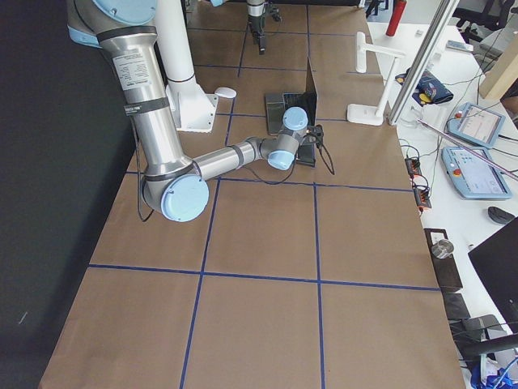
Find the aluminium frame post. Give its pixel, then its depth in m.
(439, 27), 1.053 m
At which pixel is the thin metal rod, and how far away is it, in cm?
(452, 138), 150.8 cm
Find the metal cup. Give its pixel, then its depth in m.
(443, 248), 1.089 m
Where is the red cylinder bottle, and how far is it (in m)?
(397, 12), 2.009 m
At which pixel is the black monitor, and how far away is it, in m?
(494, 261), 0.901 m
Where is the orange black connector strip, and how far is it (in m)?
(422, 195), 1.283 m
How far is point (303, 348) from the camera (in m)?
0.892
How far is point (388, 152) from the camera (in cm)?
134.1
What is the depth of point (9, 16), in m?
0.718
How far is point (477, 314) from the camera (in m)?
1.038
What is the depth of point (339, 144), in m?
1.369
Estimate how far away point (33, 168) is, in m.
0.859
